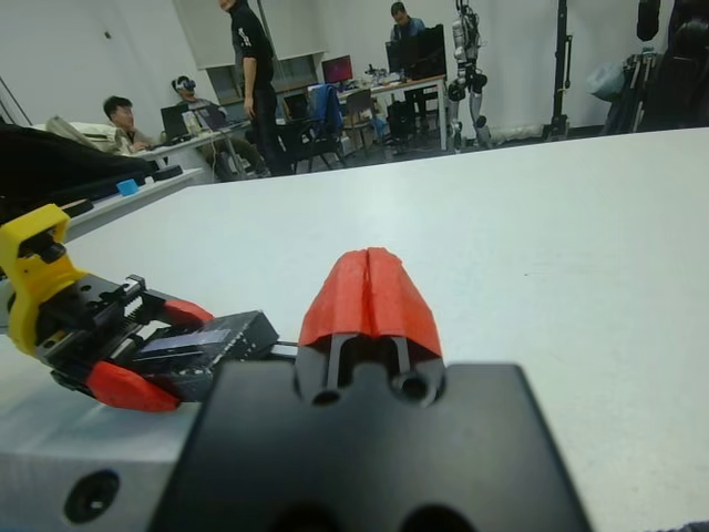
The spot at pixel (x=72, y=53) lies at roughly 2446 mm from the camera.
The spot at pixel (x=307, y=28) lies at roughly 3504 mm from the camera.
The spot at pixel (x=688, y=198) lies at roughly 333 mm from the camera.
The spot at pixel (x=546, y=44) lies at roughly 2575 mm from the camera.
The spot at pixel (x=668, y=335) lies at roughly 186 mm from the camera.
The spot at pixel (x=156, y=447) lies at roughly 189 mm from the camera.
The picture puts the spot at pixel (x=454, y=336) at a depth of 222 mm.
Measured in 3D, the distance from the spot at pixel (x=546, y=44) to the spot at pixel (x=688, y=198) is 3090 mm.
